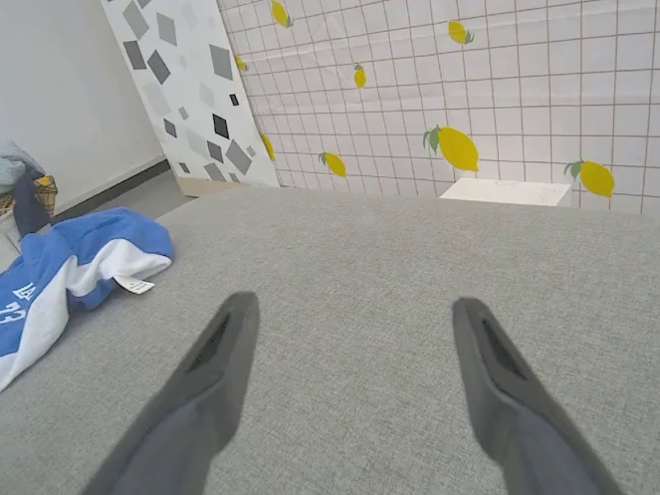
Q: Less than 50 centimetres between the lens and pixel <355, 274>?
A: yes
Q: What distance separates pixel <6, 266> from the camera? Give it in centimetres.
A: approx. 134.6 centimetres
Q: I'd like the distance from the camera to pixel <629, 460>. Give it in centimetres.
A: approx. 18.7 centimetres
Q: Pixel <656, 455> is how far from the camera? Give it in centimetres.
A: approx. 18.6 centimetres
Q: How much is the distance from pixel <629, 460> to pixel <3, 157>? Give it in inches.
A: approx. 61.1 inches
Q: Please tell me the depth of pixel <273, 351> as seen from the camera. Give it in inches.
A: approx. 11.9 inches
